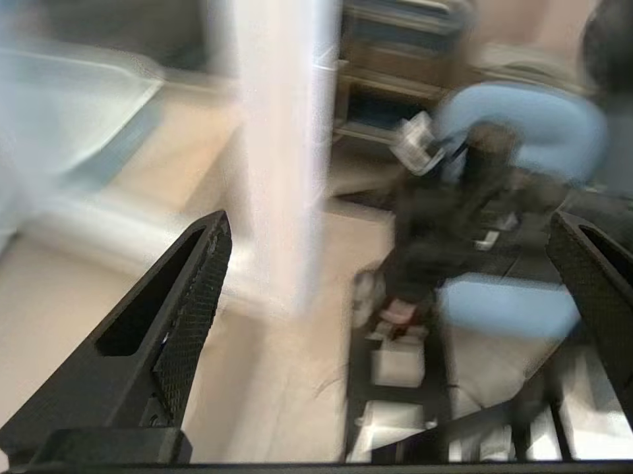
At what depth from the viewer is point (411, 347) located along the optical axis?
0.644 metres

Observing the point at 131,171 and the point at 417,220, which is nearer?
the point at 417,220

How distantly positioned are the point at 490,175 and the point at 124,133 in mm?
555

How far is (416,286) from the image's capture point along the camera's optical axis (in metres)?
0.578

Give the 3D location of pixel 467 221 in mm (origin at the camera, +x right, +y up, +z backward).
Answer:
(177, 18, -488)

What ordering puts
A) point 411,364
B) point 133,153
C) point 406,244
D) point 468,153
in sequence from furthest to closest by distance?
point 133,153 > point 411,364 > point 406,244 > point 468,153

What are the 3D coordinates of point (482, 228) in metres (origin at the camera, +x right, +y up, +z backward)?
(0.194, 0.010, -0.488)

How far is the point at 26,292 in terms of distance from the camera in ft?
1.762

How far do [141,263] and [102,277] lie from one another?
47 millimetres

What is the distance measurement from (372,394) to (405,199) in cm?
28.2

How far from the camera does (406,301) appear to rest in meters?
0.607

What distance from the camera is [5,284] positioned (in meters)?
0.541

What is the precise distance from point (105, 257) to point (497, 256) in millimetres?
503

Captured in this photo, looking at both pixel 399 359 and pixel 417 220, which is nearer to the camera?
pixel 417 220

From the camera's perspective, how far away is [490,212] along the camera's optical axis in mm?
476

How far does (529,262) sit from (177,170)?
1.819ft

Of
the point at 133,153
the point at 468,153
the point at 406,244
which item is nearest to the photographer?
the point at 468,153

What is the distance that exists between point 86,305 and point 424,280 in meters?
0.419

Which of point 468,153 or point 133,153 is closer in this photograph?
point 468,153

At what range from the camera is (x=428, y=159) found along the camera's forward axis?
471 mm

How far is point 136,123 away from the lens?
73.3cm

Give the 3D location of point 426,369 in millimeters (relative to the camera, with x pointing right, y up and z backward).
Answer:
(164, -197, -621)

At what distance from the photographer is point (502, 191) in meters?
0.464
